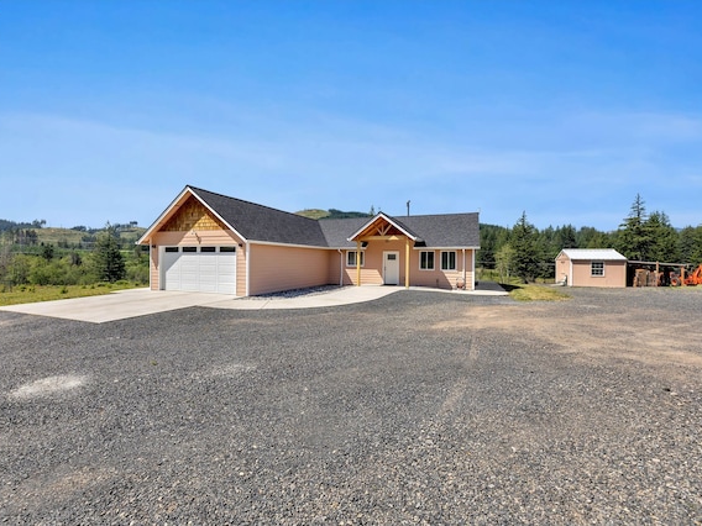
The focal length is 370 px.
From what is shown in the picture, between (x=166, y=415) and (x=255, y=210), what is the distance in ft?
54.3

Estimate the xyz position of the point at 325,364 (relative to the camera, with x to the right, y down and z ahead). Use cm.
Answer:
(-45, 178, 649)

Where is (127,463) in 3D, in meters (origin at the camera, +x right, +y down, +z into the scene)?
(-2.03, 1.82, 3.31)

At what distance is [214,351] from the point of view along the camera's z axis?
7324mm

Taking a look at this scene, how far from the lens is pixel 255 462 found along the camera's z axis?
3.35m

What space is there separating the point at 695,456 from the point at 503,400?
180cm

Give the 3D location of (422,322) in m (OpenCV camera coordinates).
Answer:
(2.02, 1.72, 10.77)

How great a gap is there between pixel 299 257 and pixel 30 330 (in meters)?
13.1

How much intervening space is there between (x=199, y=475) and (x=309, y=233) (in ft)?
67.3

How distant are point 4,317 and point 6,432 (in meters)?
9.13

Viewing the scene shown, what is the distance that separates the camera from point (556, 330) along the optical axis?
9824mm

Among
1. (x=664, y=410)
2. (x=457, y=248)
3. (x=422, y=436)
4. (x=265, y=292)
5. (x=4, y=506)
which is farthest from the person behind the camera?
(x=457, y=248)

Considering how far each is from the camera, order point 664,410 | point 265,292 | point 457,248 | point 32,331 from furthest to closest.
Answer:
point 457,248, point 265,292, point 32,331, point 664,410

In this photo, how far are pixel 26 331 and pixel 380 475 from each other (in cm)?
978

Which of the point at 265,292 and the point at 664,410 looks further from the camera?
the point at 265,292

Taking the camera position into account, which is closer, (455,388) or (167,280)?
(455,388)

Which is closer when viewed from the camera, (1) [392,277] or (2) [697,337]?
(2) [697,337]

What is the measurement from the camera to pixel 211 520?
260 cm

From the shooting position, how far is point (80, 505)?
2729 millimetres

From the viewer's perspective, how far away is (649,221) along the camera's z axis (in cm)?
4320

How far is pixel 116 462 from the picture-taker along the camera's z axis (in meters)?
3.33

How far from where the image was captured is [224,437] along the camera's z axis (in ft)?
12.6

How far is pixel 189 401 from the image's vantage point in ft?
15.6
